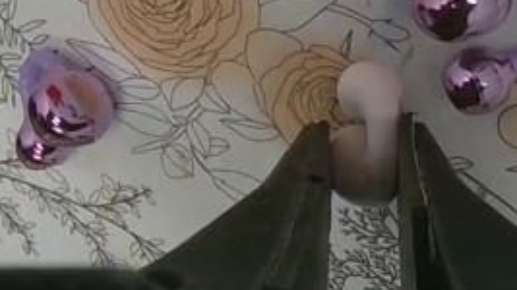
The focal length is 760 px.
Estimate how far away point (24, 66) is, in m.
0.176
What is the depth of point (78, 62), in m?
0.175
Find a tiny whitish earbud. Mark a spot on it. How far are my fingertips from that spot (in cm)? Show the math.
Where the fingertips would meet: pixel (367, 141), depth ≈ 14.9 cm
Tiny whitish earbud: pixel (366, 124), depth ≈ 15.1 cm
Ahead = object depth - fingertip depth = 15.1 - 14.9 = 0.2 cm
Right of the fingertips ≈ 0.0 cm
Down from the fingertips ≈ -0.3 cm
Straight-line distance = √(ahead² + right² + down²) = √(0.2² + 0.0² + (-0.3)²) = 0.4 cm
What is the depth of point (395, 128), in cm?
14.9
